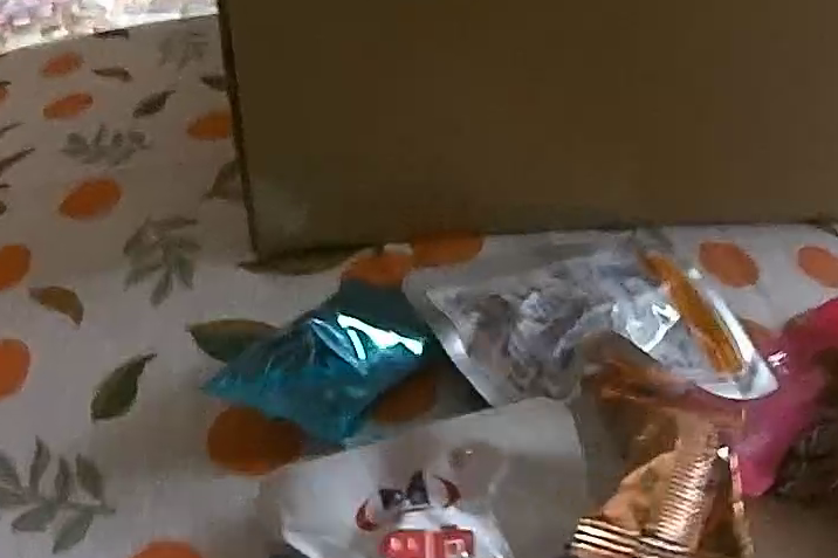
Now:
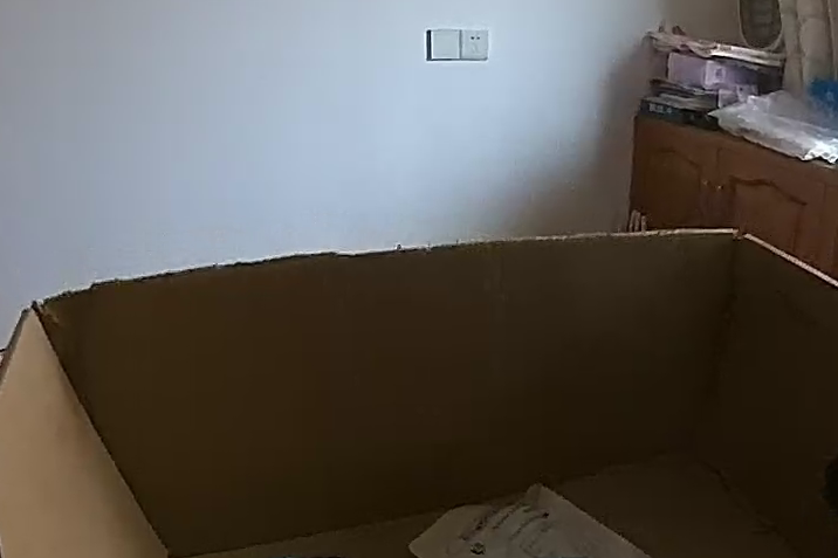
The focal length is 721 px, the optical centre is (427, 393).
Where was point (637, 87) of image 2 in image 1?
out of view
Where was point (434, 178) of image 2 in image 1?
out of view
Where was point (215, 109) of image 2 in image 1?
out of view
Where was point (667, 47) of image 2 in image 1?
out of view
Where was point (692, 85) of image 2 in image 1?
out of view
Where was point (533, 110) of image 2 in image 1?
out of view
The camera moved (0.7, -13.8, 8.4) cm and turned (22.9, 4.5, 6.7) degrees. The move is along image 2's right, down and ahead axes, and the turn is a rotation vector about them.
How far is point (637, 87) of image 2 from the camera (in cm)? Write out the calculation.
In image 1: out of view, so can't triangulate
Estimated depth ≈ 198.2 cm
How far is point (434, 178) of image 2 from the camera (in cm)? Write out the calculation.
In image 1: out of view, so can't triangulate
Estimated depth ≈ 192.3 cm
